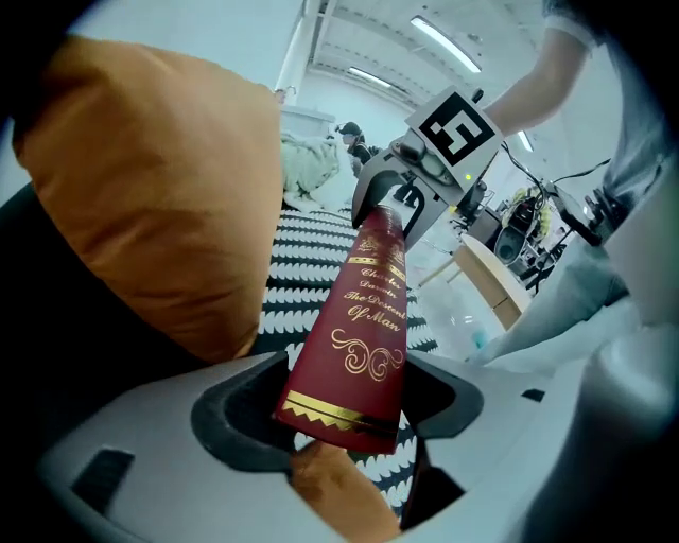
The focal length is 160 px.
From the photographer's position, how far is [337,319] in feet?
0.308

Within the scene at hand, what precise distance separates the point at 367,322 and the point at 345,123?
1.980 m

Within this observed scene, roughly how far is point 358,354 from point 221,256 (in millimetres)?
150

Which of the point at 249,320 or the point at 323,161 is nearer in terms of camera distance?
the point at 249,320

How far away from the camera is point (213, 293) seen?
5.25 inches

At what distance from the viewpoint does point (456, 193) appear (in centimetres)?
14.1

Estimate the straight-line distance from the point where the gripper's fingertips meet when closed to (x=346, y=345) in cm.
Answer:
3.4

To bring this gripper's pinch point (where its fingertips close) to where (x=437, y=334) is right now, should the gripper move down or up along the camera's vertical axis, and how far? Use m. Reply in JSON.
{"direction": "down", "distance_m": 0.329}

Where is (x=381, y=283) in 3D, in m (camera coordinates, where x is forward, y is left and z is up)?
(0.112, -0.029, -0.008)

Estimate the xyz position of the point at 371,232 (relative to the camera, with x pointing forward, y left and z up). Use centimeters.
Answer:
(15.4, -3.0, 4.0)

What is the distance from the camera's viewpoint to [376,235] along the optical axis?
0.490 ft

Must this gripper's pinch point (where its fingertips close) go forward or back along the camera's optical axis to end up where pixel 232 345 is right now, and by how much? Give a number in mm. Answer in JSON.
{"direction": "forward", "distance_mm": 75}

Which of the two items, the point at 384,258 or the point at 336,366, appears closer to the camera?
the point at 336,366

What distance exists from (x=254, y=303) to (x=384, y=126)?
4670 millimetres

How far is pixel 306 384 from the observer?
0.214 feet

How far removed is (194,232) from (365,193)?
0.635 ft

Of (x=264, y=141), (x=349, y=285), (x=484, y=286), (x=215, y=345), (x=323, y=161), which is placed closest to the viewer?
(x=349, y=285)

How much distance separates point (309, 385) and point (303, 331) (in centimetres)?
22.6

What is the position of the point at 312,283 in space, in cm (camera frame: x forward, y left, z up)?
(36.1, 6.5, -2.5)

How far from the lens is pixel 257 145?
7.10 inches

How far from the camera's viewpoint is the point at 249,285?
0.204 m

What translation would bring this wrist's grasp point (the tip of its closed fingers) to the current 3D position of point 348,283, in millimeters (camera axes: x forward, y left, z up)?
(3, 3, 46)

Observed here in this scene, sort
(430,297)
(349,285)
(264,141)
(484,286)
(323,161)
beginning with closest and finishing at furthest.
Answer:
(349,285), (264,141), (323,161), (484,286), (430,297)

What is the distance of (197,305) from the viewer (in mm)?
120

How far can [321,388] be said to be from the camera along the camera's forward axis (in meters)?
0.063

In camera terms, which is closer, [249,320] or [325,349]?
[325,349]

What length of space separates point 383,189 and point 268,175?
8.28 inches
